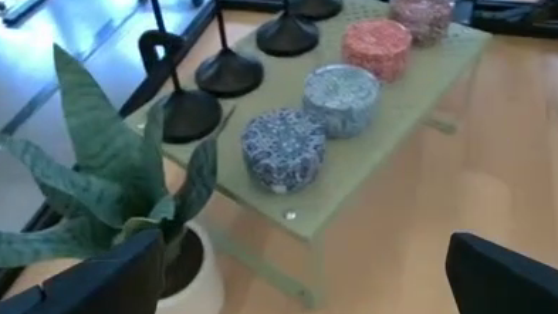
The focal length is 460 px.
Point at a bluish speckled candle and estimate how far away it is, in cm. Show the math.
Pixel: (340, 101)
Opposite edges: (304, 95), (377, 107)
Span in pixels = sqrt((377 - 304)**2 + (107 - 95)**2) = 74 px
Actual span ~ 5.9 cm
Depth = focal length * actual span / span in pixels = 460 * 5.9 / 74 = 36.7 cm
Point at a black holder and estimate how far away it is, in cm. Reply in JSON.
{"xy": [230, 73], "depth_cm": 44.2}
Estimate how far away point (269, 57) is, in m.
0.482
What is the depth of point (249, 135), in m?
0.344
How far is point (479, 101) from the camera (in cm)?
61.3
